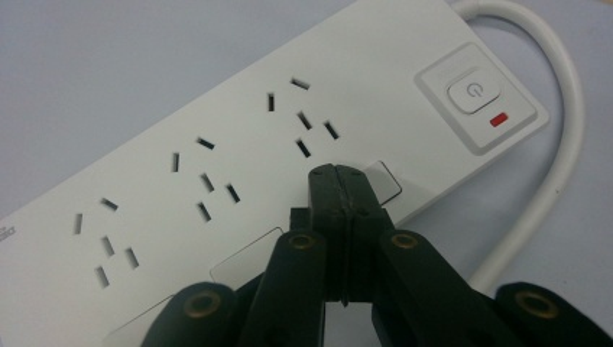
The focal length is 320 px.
### If someone blew on the red indicator from the side facing away from the middle of the photo, which way would it drift in the image, right or left?
left

### Panning a tight window horizontally from the power strip toward the red indicator: is that a pan to the right or left?
right

### If the power button @ (473, 91) were slid sideways to the nearer side edge of the photo, which edge would it reach, left or right?
right

